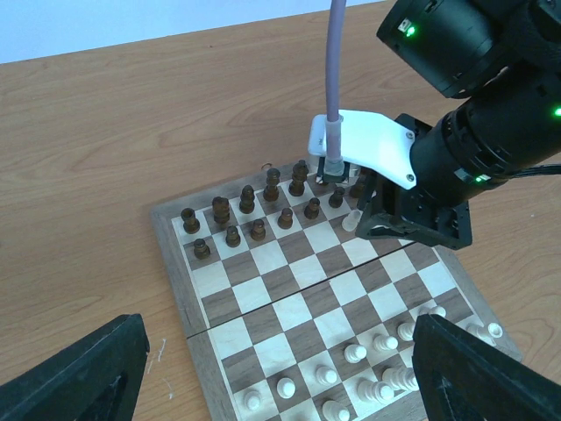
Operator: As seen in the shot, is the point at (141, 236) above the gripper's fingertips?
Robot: yes
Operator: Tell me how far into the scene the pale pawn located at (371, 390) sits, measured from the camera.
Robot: 11.7 inches
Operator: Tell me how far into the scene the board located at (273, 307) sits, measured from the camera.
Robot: 12.9 inches
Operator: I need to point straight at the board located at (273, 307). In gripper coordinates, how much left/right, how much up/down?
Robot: left: 0.2 inches, down: 5.8 inches
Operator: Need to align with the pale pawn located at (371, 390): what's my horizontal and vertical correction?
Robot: right: 3.2 inches, down: 7.7 inches
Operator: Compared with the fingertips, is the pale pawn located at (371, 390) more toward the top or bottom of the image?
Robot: bottom
